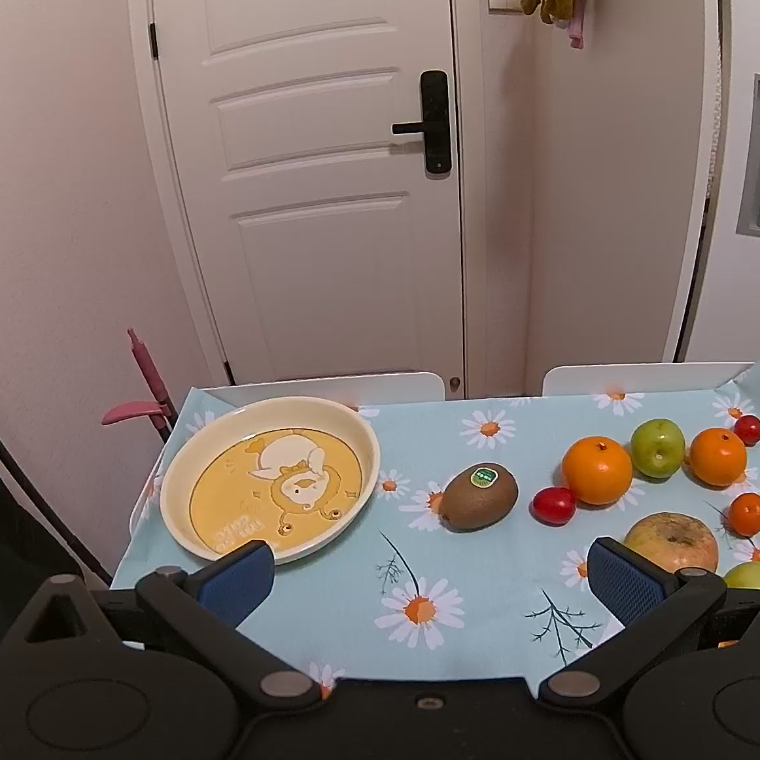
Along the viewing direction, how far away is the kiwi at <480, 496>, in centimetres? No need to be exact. 37 cm.
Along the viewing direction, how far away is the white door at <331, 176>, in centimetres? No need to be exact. 112 cm.
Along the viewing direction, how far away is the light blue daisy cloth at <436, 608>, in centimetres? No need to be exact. 34 cm.
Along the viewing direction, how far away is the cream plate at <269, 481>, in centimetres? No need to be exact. 43 cm.
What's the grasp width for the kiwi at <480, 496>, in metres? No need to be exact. Close to 0.07 m.
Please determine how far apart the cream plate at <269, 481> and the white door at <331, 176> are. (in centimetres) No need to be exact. Close to 100 cm.
